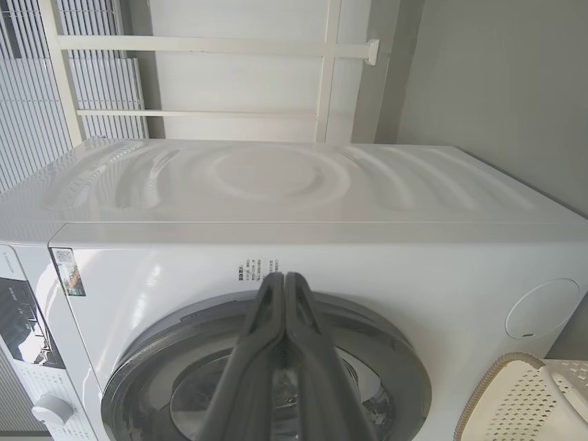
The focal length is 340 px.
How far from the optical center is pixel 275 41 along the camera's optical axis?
3.839 ft

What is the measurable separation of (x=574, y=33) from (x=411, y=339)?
20.66 inches

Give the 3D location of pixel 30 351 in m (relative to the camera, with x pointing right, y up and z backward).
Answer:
(-0.354, -0.175, -0.413)

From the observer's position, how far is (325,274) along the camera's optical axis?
0.403 meters

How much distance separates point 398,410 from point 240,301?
0.306 m

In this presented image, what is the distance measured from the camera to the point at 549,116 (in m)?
0.586

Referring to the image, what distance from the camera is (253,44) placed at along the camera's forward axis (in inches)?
45.06

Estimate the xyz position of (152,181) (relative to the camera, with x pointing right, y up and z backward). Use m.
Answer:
(-0.221, 0.061, -0.520)

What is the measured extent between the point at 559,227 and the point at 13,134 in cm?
155.0

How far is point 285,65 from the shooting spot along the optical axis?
1.207m

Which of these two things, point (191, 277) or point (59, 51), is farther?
point (59, 51)

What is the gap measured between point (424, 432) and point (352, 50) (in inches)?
43.43

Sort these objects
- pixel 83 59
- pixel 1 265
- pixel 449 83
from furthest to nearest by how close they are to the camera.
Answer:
pixel 83 59, pixel 449 83, pixel 1 265

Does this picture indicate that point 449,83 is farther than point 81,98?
No

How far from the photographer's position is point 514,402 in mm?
506

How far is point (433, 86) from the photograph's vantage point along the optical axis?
37.14 inches

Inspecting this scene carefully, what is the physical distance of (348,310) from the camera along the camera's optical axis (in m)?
0.401

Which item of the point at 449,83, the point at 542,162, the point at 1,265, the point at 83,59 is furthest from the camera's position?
the point at 83,59

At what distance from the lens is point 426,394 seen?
473mm

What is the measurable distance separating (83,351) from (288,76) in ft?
3.542

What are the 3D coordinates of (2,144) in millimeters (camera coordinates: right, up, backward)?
(-1048, 276, -1163)

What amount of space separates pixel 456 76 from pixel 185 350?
849 mm

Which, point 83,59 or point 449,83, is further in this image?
point 83,59
